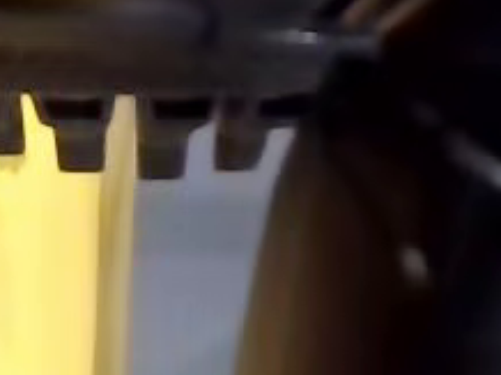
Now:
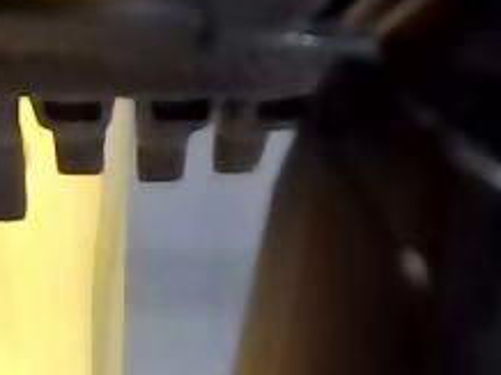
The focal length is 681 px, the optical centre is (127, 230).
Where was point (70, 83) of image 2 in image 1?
on the gripper
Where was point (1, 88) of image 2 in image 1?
on the gripper
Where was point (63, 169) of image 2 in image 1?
on the gripper
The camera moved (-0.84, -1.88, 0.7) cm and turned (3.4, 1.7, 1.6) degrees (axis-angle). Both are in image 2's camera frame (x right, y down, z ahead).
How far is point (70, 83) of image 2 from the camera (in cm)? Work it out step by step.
In image 1: it moves with the camera, so can't triangulate
Estimated depth ≈ 7.0 cm
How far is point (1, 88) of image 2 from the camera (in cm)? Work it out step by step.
In image 1: it moves with the camera, so can't triangulate
Estimated depth ≈ 7.3 cm
